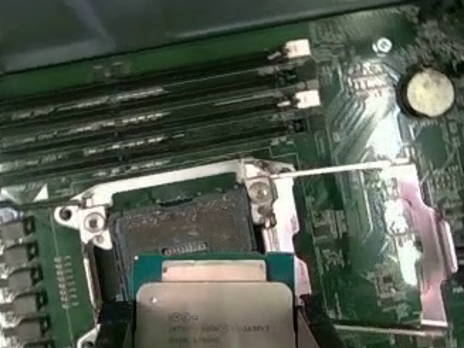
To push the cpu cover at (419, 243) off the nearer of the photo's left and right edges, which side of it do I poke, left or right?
left
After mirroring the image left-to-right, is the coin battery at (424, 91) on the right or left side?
left
